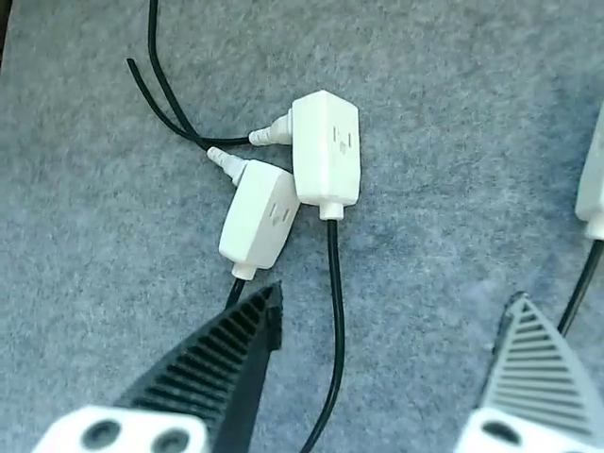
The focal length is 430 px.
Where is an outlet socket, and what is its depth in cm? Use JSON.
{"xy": [260, 212], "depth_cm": 18.6}
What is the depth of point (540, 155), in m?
0.182
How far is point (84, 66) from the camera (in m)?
0.319
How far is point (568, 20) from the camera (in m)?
0.183
